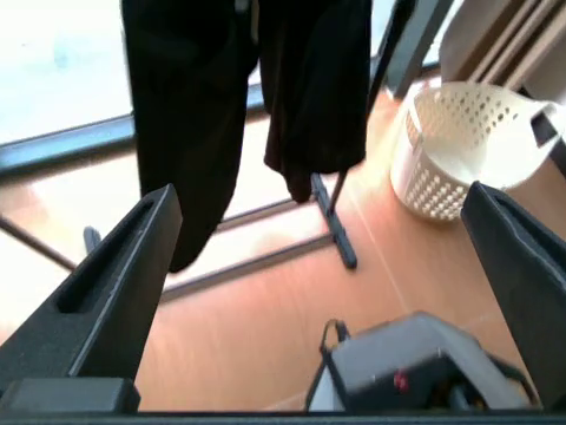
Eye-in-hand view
Question: Give me the range from the camera to point x=294, y=292. Answer in m.
Answer: 1.21

Question: Estimate the camera's range to point x=361, y=321. Answer in m.
Answer: 1.17

Question: If I'm looking through this camera, how far away is point x=281, y=220, in m?
Answer: 1.30

Question: Looking at this photo, what's the depth of point x=231, y=254, in m?
Answer: 1.25

